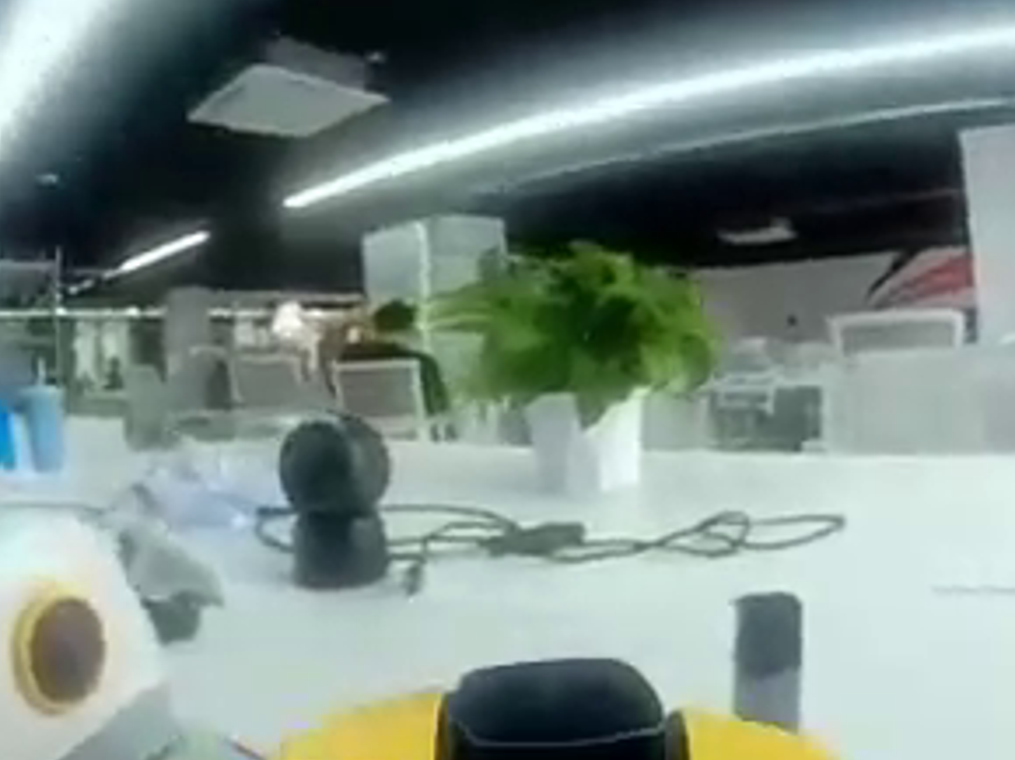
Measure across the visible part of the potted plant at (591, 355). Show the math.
Physical span ≈ 29.0 cm
Endpoints: (534, 256), (643, 444)
Span in pixels = sqrt((643 - 534)^2 + (444 - 256)^2) = 217 px
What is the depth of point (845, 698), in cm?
33.2
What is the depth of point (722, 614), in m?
0.48
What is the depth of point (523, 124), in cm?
449.7
